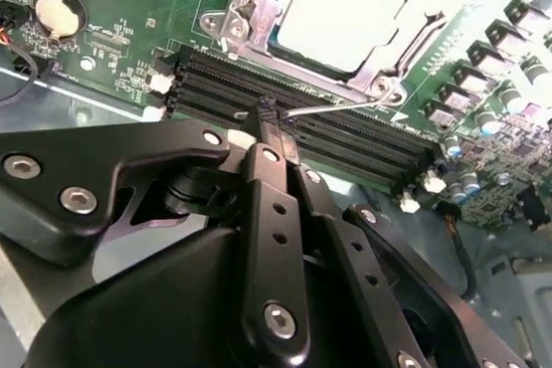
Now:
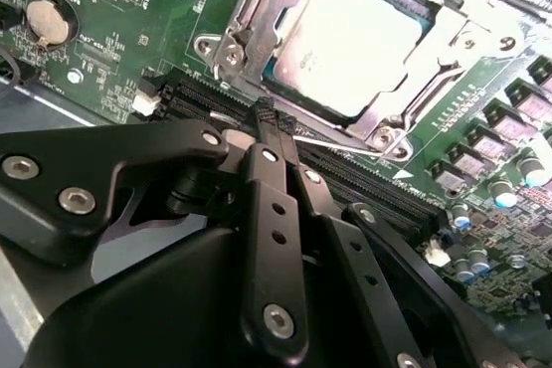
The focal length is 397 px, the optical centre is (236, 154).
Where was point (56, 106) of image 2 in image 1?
[73, 94]
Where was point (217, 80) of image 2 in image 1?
[224, 52]
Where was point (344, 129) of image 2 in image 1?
[345, 84]
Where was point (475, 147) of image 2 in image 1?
[462, 85]
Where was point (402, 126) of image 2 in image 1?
[396, 74]
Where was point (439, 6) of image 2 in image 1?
out of view
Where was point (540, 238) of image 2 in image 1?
[521, 156]
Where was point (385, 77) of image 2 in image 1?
[378, 31]
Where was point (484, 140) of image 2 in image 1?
[469, 78]
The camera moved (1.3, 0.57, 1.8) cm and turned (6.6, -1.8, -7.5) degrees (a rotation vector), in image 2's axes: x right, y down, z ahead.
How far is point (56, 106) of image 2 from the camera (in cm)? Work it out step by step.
Same point in image 1: (73, 94)
Lens distortion: small
Corrected for the turn = (73, 94) rotated by (-6.6, 1.8, 7.5) degrees = (95, 121)
Parallax in x = 95 − 56 = 39 px
Pixels from centre = 95 − 236 = -141 px
Depth = (focal length × move right − pixels from centre × move ahead) / parallax = (397 × 1.3 − (-141) × 1.8) / 39 = (516.1 − (-253.8)) / 39 = 769.9 / 39 = 19.7 cm
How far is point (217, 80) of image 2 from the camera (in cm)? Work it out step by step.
Same point in image 1: (224, 52)
Lens distortion: small
Corrected for the turn = (224, 52) rotated by (-6.6, 1.8, 7.5) degrees = (247, 100)
Parallax in x = 247 − 217 = 30 px
Pixels from centre = 247 − 236 = 11 px
Depth = (focal length × move right − pixels from centre × move ahead) / parallax = (397 × 1.3 − 11 × 1.8) / 30 = (516.1 − 19.8) / 30 = 496.3 / 30 = 16.5 cm
